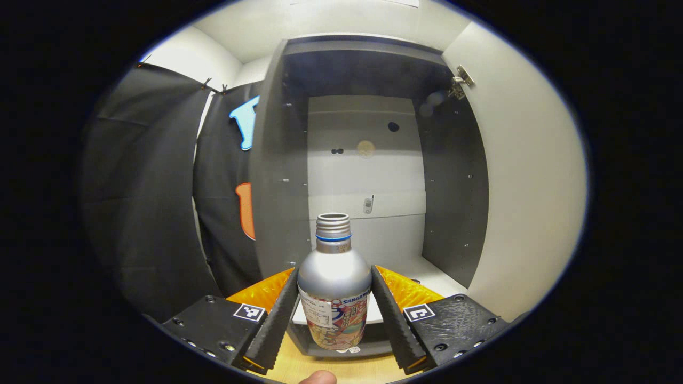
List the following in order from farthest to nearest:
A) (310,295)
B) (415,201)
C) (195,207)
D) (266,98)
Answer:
(195,207) > (415,201) > (266,98) > (310,295)

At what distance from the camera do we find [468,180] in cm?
27.0

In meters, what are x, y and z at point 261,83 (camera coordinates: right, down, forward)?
(-0.447, -0.720, 0.725)

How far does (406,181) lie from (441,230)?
187 millimetres

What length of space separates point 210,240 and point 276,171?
75.0 cm

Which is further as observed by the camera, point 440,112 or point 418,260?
point 418,260

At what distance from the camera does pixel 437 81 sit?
29.5 cm

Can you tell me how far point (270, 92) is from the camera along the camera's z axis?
7.69 inches

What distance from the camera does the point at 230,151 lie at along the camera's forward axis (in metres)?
0.694

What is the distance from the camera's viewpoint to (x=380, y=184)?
469 millimetres

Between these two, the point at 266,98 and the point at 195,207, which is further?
the point at 195,207

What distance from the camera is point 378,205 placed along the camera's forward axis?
464 millimetres

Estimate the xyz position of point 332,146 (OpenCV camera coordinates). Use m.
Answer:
(-0.018, -0.151, 0.481)

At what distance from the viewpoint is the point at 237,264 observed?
2.125 ft

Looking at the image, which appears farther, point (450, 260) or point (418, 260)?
point (418, 260)

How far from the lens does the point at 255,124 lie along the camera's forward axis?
0.187 m

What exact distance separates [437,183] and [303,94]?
0.459m

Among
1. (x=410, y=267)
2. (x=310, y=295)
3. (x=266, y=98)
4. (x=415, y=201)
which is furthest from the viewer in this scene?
(x=415, y=201)

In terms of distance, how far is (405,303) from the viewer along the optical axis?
7.8 centimetres

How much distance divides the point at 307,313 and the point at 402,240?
1.350 feet

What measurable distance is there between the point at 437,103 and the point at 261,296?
1.730ft

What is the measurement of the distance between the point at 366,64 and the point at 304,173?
0.362 metres

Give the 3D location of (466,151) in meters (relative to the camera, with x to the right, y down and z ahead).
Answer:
(0.259, -0.094, 0.266)
